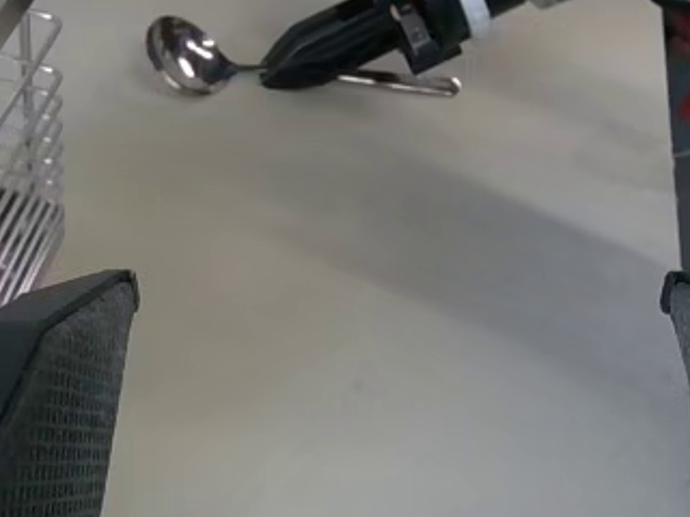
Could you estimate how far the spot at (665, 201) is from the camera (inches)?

Estimated at 18.0 inches.

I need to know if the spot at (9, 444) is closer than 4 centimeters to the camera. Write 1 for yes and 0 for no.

0

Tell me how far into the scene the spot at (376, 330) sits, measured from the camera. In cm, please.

34.6 centimeters or so.

